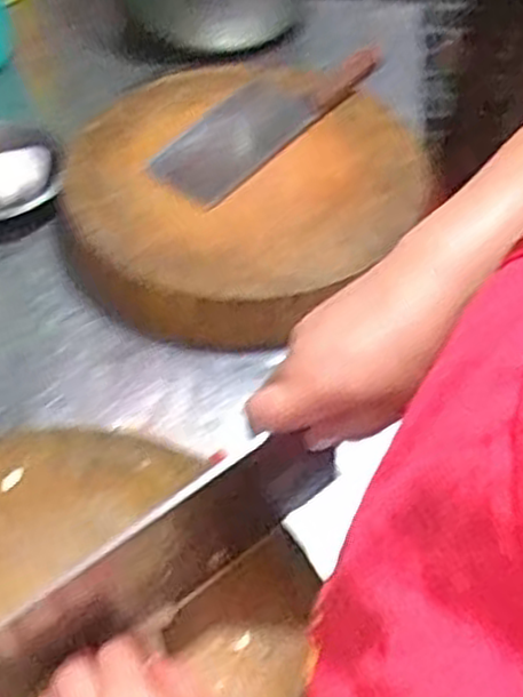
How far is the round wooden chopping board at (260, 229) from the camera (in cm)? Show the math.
Opposite edges: (58, 203), (431, 203)
Actual span ≈ 39.1 cm
Span in pixels = 431 - 58 = 373 px
Focal length ≈ 820 px
Depth = focal length × actual span / span in pixels = 820 × 39.1 / 373 = 86.0 cm
